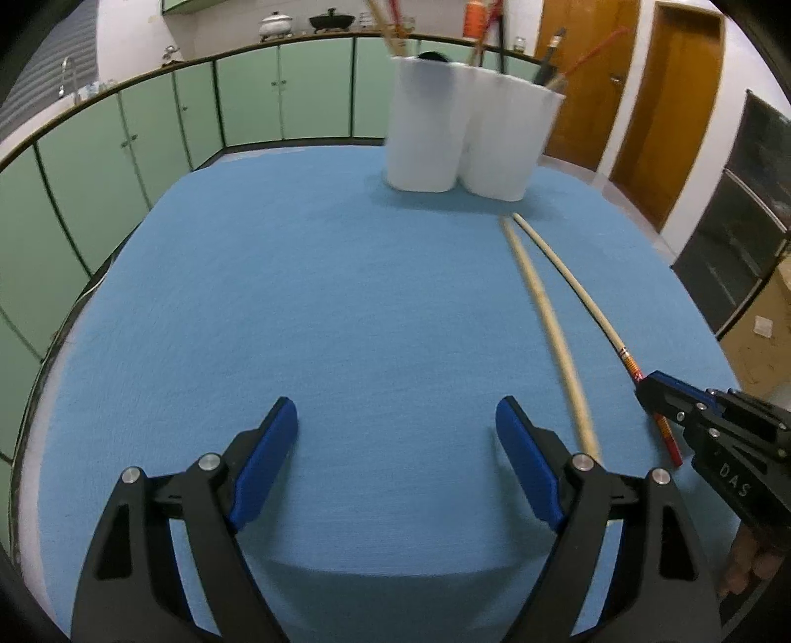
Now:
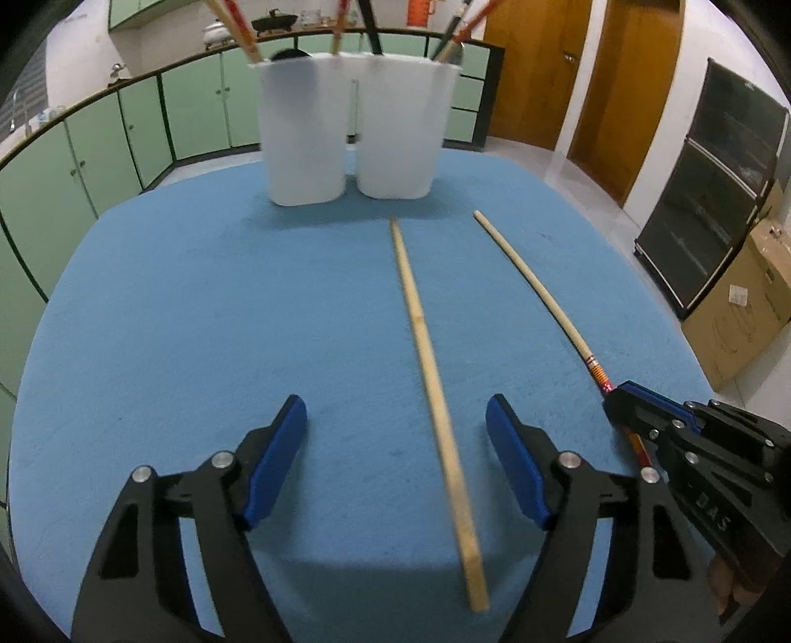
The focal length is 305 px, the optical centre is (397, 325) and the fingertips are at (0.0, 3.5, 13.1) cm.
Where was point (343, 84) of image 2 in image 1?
[473, 93]
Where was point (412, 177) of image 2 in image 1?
[513, 182]
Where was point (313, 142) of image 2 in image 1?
[439, 138]
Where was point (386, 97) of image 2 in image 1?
[504, 111]
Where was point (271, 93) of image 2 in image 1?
[414, 88]
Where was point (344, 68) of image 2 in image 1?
[475, 80]
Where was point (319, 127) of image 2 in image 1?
[447, 126]
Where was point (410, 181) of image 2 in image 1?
[510, 185]
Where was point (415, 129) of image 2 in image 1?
[522, 142]
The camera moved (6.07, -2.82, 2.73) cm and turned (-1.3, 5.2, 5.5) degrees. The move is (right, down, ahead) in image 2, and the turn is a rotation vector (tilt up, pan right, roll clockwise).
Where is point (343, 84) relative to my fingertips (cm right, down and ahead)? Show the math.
Match in image 1: (473, 93)
Lens distortion: too large to triangulate
Estimated depth ≈ 15.5 cm
Right of the camera ≈ -3.6 cm
Down from the camera ≈ -16.1 cm
From the fingertips = (right, down, depth) − fingertips = (-3.6, -16.1, 15.5) − (0.0, 3.5, 13.1) = (-3.6, -19.6, 2.4) cm
If I closed now, would that point be between the fingertips? no
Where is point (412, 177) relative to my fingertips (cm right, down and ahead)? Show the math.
Match in image 1: (513, 182)
Lens distortion: too large to triangulate
Estimated depth ≈ 23.0 cm
Right of the camera ≈ 1.2 cm
Down from the camera ≈ -12.1 cm
From the fingertips = (right, down, depth) − fingertips = (1.2, -12.1, 23.0) − (0.0, 3.5, 13.1) = (1.2, -15.6, 9.9) cm
If I closed now, would that point be between the fingertips? no
